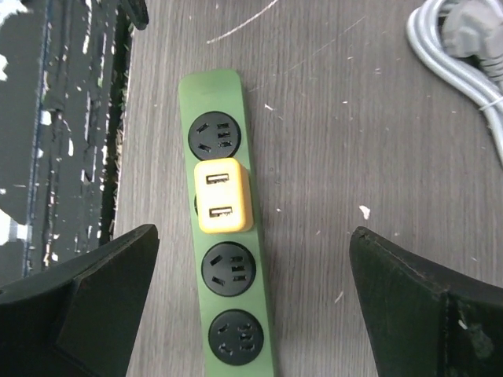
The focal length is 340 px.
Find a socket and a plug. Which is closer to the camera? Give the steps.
Socket: pixel (235, 330), depth ~ 22.0 cm
Plug: pixel (221, 174), depth ~ 18.3 cm
Comparison: 18.3 < 22.0
Answer: plug
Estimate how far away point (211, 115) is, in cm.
23.1
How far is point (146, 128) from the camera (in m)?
0.269
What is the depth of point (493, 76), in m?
0.225
